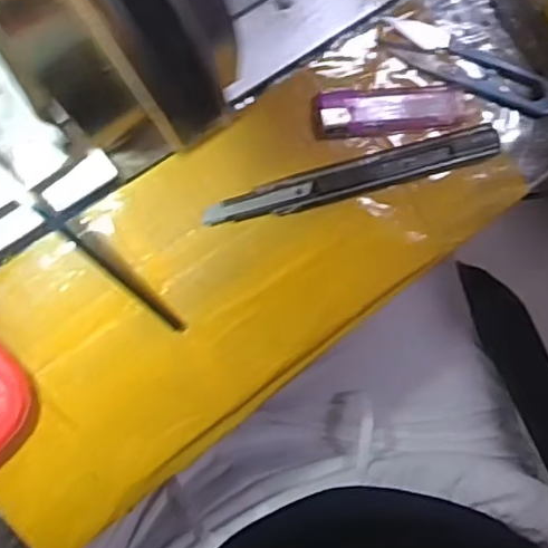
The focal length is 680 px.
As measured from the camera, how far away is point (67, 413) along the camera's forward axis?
0.34 m

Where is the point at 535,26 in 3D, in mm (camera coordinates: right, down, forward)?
(144, -136, 356)

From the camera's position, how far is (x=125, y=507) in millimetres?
357

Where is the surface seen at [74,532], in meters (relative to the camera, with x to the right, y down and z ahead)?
(-0.097, 0.127, 0.351)

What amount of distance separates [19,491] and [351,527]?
0.921ft

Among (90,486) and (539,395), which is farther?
(539,395)

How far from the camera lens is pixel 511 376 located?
1.774 feet

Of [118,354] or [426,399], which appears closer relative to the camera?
[118,354]

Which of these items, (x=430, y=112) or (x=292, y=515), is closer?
(x=430, y=112)

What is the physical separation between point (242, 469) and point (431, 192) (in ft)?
0.88

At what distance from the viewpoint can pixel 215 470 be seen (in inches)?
20.36

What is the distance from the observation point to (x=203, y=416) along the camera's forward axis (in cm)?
35.6

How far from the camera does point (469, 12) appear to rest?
351mm

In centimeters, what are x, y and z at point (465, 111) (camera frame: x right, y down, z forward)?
(10.2, -8.7, 34.9)

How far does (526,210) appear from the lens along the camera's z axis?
1285mm

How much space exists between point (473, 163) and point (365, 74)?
7.5 cm

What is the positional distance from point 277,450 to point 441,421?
128 millimetres

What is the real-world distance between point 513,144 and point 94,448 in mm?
265

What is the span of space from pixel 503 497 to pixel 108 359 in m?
0.32

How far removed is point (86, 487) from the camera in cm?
34.6

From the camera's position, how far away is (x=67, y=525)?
1.150ft
